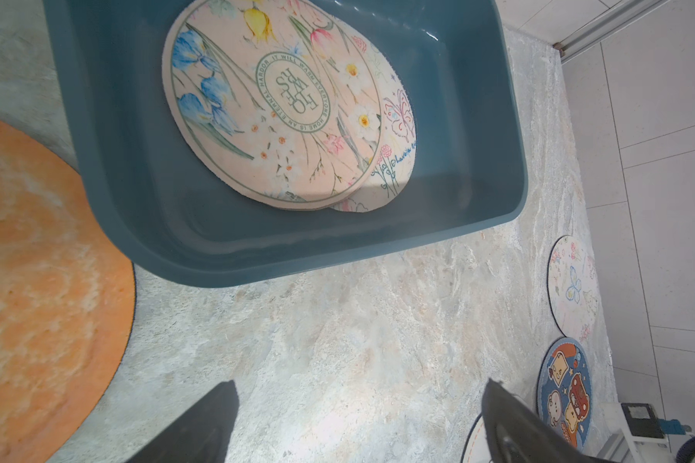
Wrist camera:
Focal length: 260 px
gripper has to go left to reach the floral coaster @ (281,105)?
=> Yep.
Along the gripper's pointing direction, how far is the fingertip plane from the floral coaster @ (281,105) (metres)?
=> 0.166 metres.
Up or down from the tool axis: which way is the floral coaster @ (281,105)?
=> Up.
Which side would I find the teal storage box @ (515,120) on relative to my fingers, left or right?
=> Right.
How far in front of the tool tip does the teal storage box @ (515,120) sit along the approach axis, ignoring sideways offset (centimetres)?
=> 23.2 centimetres.
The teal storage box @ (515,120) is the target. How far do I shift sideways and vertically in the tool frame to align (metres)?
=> Right: 0.160 metres, then up: 0.069 metres.
